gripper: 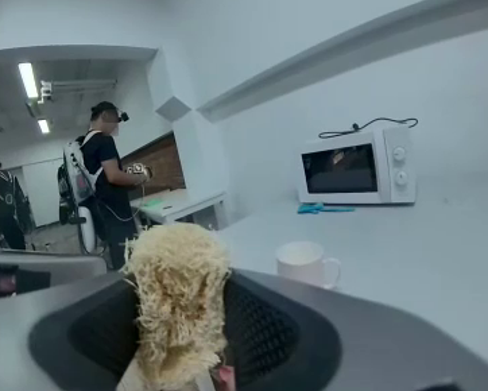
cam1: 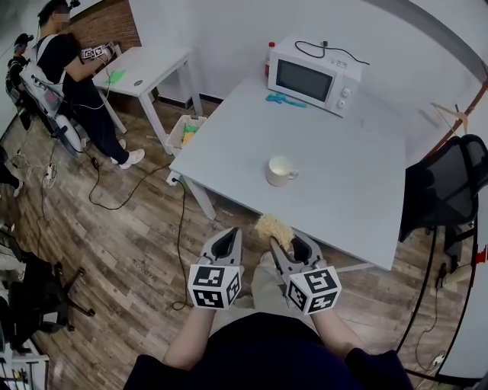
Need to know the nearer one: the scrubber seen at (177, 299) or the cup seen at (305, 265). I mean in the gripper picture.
the scrubber
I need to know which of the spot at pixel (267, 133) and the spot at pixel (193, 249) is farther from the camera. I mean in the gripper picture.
the spot at pixel (267, 133)
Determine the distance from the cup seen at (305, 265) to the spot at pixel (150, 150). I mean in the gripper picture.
approximately 2.87 meters
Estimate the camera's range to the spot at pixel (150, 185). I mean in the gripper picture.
approximately 3.00 meters
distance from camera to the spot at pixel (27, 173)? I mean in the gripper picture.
approximately 3.17 meters
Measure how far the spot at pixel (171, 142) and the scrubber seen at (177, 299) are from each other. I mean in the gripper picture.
approximately 2.45 meters
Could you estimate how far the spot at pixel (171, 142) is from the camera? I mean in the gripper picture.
approximately 2.30 meters
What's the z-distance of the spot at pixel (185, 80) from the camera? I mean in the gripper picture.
approximately 1.52 meters
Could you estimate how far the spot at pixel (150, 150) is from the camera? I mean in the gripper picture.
approximately 2.70 meters
